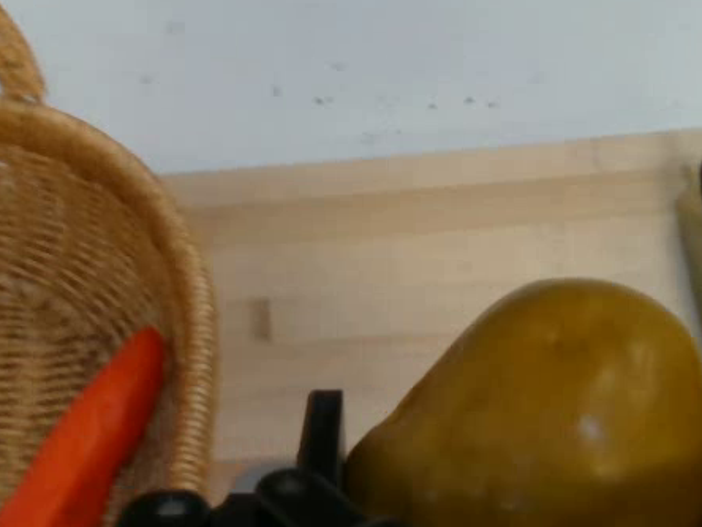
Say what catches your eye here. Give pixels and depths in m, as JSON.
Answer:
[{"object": "carrot", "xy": [45, 513], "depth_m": 0.309}]

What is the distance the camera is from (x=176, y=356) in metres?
0.331

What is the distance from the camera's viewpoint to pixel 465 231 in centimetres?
40.6

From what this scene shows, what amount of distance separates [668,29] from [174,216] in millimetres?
282

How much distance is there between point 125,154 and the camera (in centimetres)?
34.4

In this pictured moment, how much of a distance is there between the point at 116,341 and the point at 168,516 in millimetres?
263

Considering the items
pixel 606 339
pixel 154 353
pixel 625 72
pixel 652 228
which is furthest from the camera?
pixel 625 72

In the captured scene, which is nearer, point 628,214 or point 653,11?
point 628,214

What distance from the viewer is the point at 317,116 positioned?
1.540 feet

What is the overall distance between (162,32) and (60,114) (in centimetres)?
17.0

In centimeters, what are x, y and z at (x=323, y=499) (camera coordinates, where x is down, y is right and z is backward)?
(3.2, -0.4, -13.0)

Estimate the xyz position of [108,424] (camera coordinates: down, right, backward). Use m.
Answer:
(0.056, -0.084, -0.330)

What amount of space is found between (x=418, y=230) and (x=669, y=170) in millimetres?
111

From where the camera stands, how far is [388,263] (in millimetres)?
401

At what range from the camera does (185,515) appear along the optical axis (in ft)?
0.412

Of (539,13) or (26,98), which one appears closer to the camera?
(26,98)

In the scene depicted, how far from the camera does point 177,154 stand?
464 millimetres

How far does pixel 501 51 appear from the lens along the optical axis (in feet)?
1.576
